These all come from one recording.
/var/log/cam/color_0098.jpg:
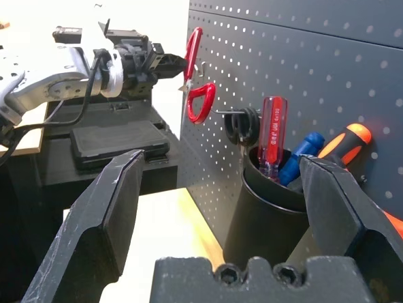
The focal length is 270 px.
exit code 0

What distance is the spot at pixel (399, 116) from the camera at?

0.215 meters

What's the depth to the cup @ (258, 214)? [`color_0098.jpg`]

0.235 meters

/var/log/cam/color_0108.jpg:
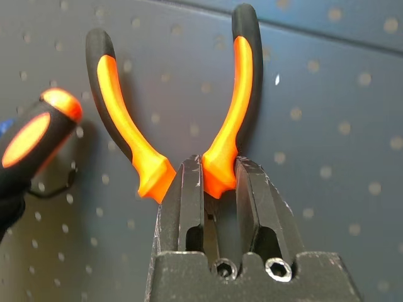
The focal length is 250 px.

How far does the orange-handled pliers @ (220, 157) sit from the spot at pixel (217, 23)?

0.076 meters

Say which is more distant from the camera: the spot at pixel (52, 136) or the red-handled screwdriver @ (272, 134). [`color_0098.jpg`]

the spot at pixel (52, 136)

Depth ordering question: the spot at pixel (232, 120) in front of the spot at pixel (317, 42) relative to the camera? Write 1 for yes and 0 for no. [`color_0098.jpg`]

0

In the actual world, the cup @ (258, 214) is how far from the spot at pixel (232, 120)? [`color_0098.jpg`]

0.190 meters

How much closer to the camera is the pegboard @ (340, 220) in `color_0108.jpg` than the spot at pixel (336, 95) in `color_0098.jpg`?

0.128 meters

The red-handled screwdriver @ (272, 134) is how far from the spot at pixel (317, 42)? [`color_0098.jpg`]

0.115 meters

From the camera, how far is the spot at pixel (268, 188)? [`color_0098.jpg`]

0.222 meters

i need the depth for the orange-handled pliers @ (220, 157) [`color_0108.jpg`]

0.118 meters

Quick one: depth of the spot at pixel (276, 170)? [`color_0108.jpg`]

0.141 meters

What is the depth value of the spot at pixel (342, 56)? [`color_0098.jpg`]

0.256 meters

